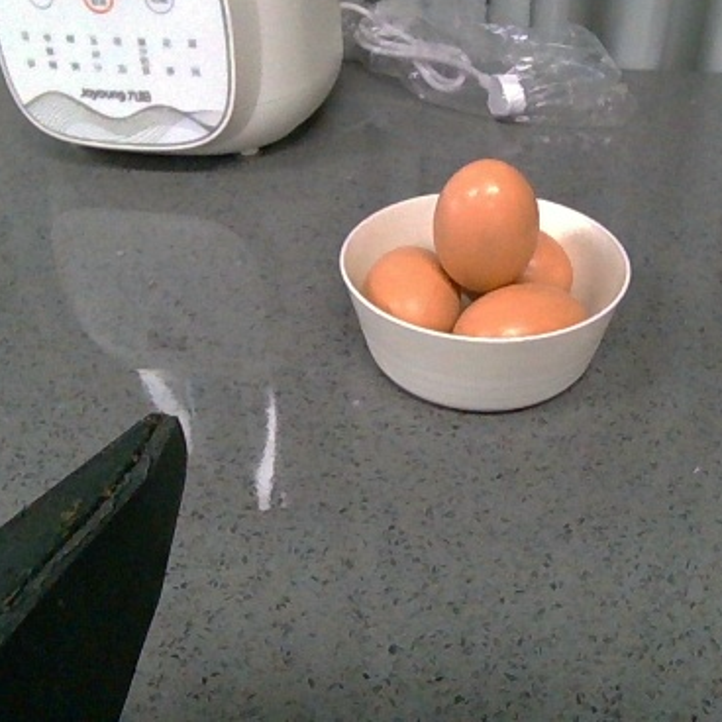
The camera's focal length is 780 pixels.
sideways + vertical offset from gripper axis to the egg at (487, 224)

Right by 0.016m / down by 0.068m

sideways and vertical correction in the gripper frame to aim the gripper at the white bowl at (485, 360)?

Right by 0.014m / down by 0.104m

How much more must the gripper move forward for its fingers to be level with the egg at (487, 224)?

0.190m

